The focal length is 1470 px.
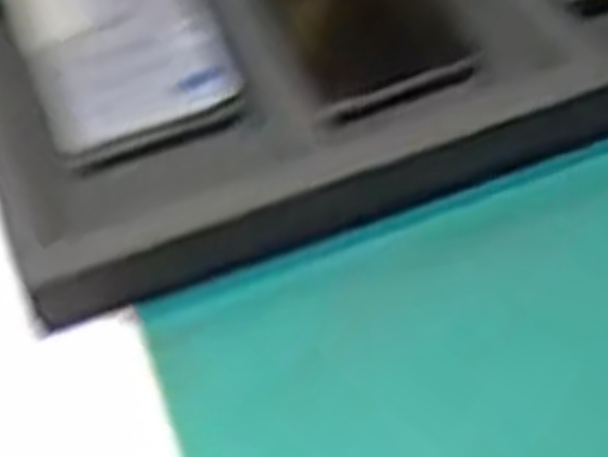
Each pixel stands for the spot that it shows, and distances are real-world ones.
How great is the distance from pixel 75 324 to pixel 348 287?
4.21 inches

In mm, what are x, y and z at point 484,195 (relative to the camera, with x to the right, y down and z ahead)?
(74, -13, 600)

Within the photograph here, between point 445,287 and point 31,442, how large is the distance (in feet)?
0.568

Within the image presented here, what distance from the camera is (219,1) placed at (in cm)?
67.7

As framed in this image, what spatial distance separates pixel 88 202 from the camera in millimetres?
600

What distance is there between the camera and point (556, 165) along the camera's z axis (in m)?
0.601

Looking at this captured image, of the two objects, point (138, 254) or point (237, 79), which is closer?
point (138, 254)

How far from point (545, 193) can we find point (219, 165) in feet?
0.442

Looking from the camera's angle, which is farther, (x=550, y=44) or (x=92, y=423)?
(x=550, y=44)

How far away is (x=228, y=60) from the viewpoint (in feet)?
2.122

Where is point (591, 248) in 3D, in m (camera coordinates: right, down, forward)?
(0.121, 0.008, 0.611)

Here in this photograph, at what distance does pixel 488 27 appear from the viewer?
63.0 centimetres

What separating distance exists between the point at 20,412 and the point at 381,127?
180mm

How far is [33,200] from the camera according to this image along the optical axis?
23.47 inches

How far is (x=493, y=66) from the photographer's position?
620mm

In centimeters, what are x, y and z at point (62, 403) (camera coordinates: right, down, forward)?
(-9.0, 6.5, 56.2)

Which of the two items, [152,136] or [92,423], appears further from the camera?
[152,136]

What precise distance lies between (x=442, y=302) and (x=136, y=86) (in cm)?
16.5

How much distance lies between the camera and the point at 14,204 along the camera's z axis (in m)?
0.590

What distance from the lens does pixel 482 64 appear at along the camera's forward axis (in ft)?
2.041

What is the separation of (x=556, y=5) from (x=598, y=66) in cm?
6.6
